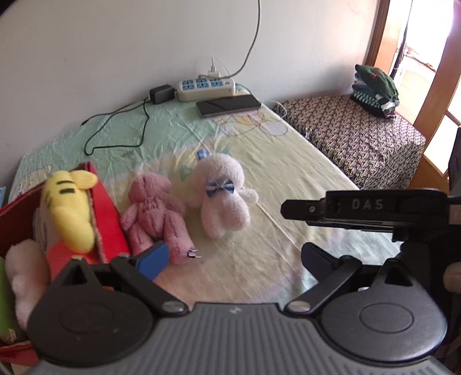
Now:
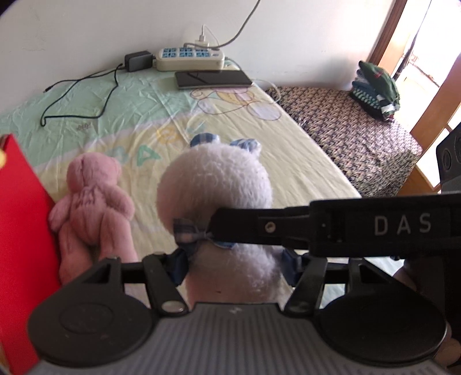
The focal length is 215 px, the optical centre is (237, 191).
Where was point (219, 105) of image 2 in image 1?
[237, 128]
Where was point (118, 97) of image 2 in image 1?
[152, 127]
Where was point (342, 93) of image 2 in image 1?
[344, 98]
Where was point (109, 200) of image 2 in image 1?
[168, 204]
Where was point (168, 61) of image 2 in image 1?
[189, 93]
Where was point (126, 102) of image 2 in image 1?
[160, 131]
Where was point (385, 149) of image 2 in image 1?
[387, 145]
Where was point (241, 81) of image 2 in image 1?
[252, 104]
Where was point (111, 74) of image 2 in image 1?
[140, 108]
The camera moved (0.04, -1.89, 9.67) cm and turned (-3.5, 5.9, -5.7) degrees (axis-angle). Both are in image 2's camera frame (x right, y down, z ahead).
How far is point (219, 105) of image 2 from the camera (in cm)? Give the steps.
In image 1: (237, 128)
Lens distortion: too large to triangulate
Depth by eye: about 37.5 cm
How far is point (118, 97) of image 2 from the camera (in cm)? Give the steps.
In image 1: (152, 127)
Lens distortion: too large to triangulate
Depth by eye: about 35.0 cm
